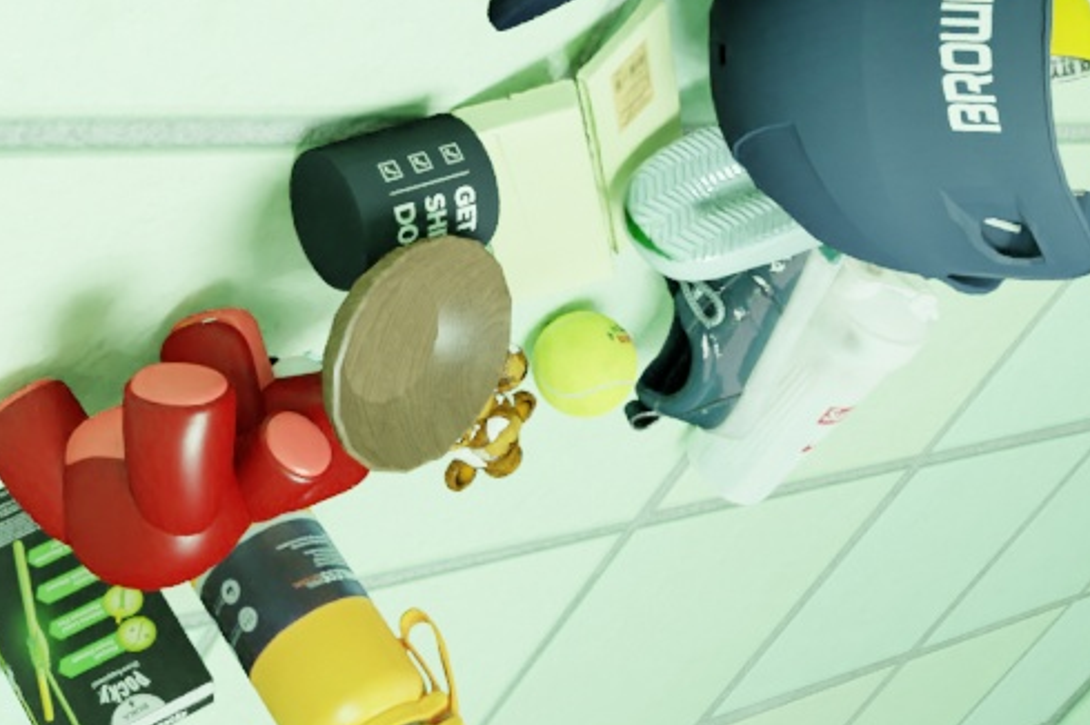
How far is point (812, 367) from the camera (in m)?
1.392
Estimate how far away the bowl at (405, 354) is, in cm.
96.1
